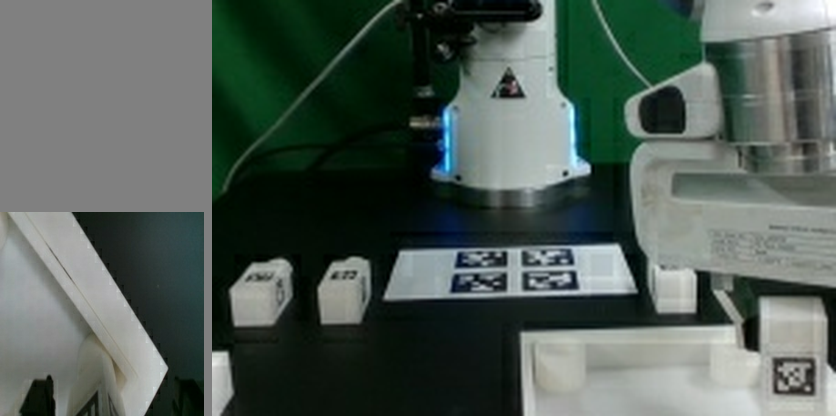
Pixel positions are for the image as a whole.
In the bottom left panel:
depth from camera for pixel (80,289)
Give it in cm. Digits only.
10.7
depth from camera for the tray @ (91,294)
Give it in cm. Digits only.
10.8
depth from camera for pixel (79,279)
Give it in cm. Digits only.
10.6
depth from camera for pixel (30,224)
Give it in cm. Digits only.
9.6
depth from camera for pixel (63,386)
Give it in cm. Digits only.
14.4
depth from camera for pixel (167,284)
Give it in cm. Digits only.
14.6
